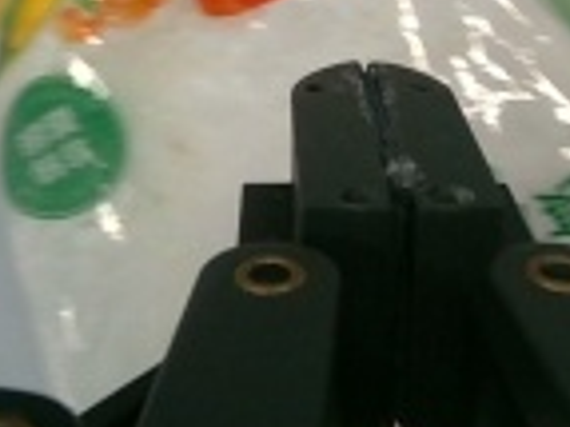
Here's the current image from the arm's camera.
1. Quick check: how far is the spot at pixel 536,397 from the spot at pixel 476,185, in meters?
0.024 meters.
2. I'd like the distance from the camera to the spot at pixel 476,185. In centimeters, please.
8.4 centimeters.
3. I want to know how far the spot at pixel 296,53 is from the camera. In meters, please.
0.170 meters.
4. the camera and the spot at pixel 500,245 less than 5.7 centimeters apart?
No.
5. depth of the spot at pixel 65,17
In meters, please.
0.177 meters.
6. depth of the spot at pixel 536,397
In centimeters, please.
6.6 centimeters.
